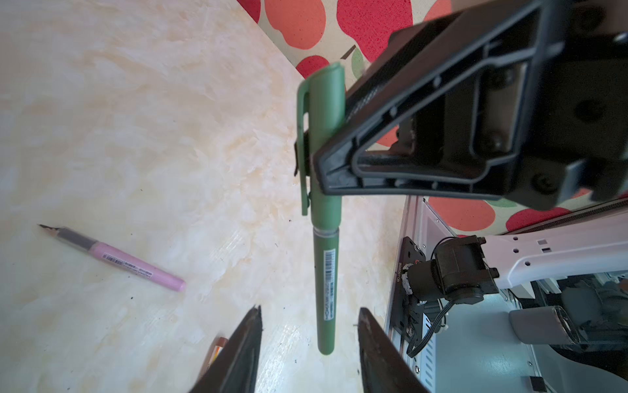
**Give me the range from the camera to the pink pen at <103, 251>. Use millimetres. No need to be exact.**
It's about 194 mm away.

